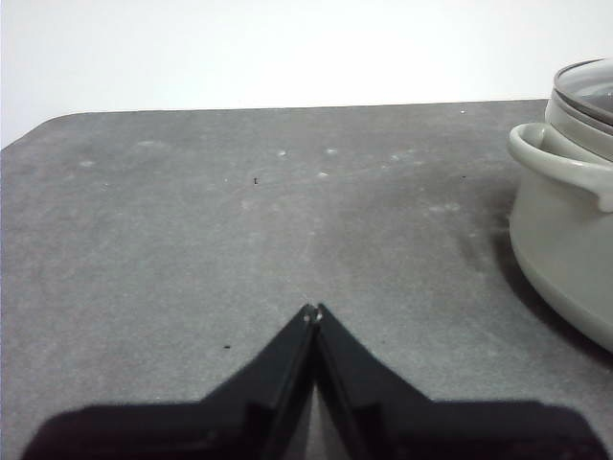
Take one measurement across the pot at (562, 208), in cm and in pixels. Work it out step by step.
Physical size ≈ 17.2 cm
Opposite edges: (560, 71), (560, 313)
Apparent size = 313 - 71 = 242 px
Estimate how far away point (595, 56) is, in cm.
69.4
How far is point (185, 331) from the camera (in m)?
0.295
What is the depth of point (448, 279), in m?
0.338
